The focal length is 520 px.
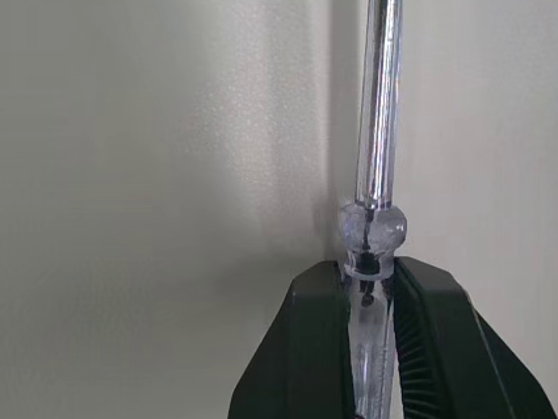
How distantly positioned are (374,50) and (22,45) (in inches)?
2.07

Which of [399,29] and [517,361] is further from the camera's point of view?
[399,29]

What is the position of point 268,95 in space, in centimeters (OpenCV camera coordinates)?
(-0.2, -1.9, 8.8)

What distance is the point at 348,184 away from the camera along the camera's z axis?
3.77 inches

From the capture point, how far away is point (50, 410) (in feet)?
0.294

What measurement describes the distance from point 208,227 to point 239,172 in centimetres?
1.1

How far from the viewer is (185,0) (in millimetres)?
81

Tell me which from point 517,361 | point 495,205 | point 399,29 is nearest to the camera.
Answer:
point 517,361

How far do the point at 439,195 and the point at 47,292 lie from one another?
0.241ft

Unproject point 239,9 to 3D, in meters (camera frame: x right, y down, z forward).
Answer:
(-0.006, -0.031, 0.083)

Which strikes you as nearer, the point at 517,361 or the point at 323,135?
the point at 517,361

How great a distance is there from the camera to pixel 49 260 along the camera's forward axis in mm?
84

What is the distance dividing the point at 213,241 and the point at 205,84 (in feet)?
0.084

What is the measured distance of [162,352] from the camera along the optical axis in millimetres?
92

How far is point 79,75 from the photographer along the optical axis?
0.079 meters

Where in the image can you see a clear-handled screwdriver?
[381,105]

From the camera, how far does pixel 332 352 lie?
66 mm

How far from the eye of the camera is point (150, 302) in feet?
0.292
